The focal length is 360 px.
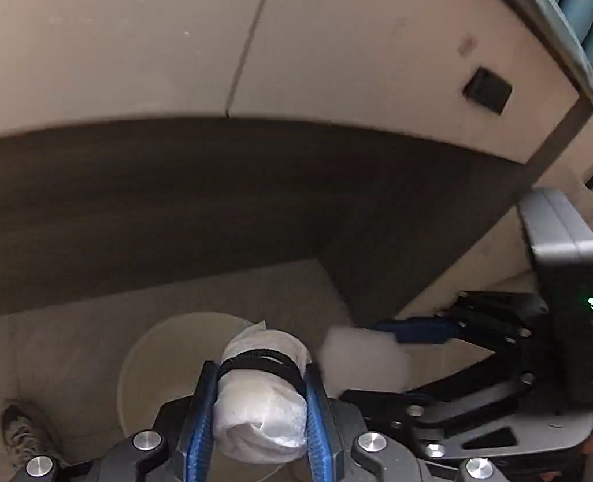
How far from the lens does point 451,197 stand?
620 millimetres

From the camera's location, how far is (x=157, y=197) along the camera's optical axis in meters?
0.54

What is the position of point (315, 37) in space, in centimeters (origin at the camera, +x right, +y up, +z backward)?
(1.3, 11.4, -17.7)

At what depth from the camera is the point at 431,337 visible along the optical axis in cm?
21.5

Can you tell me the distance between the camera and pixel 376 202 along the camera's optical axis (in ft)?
2.57

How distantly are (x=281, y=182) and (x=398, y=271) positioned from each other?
12.58 inches

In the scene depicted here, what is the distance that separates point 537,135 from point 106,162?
1.946 feet

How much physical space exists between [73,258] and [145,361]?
0.864 ft

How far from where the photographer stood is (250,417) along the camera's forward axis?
9.4 centimetres

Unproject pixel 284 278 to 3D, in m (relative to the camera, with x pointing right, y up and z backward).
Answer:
(-0.030, -0.094, -0.896)

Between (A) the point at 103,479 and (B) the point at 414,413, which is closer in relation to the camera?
(A) the point at 103,479

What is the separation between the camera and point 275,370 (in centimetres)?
11.1

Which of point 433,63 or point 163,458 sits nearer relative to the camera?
point 163,458

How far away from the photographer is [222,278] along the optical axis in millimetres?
826

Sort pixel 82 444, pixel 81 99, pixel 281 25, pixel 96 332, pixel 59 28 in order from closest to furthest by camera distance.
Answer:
pixel 59 28 → pixel 81 99 → pixel 281 25 → pixel 82 444 → pixel 96 332

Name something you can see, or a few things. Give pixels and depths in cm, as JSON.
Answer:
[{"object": "bed base drawers", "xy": [92, 22], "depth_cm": 11.5}, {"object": "round white bin", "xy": [156, 369], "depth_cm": 48.0}, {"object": "white tissue wad", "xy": [260, 409], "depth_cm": 9.6}]

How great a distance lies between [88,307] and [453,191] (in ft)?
2.50

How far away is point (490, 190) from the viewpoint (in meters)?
0.55
